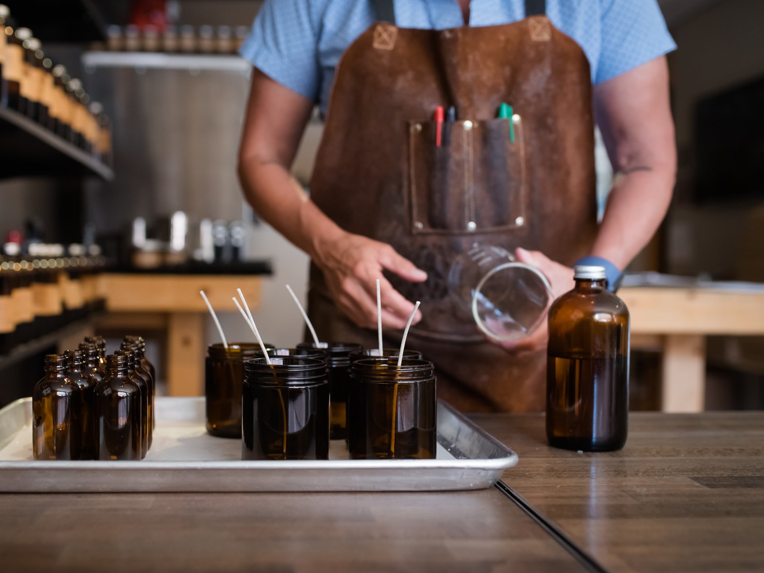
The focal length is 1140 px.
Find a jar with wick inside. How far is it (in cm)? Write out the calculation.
Location: (285, 410)
Edges: (281, 459), (289, 356)
Size in pixels = √((289 - 281)² + (459 - 356)²) = 103 px
Actual size ≈ 8.3 cm
Depth = focal length × actual size / size in pixels = 1140 × 8.3 / 103 = 91.9 cm
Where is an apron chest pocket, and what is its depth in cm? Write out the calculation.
Location: (467, 176)
Edges: (409, 193), (525, 161)
Size in pixels = √((525 - 409)² + (193 - 161)²) = 120 px
Actual size ≈ 15.0 cm
Depth = focal length × actual size / size in pixels = 1140 × 15.0 / 120 = 142.5 cm
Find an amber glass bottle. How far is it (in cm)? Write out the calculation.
Location: (588, 367)
Edges: (586, 451), (590, 266)
Size in pixels = √((590 - 586)² + (451 - 266)²) = 185 px
Actual size ≈ 16.7 cm
Depth = focal length × actual size / size in pixels = 1140 × 16.7 / 185 = 102.9 cm
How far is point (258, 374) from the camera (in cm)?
92.2
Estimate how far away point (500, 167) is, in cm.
140.6
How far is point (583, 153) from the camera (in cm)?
143.7
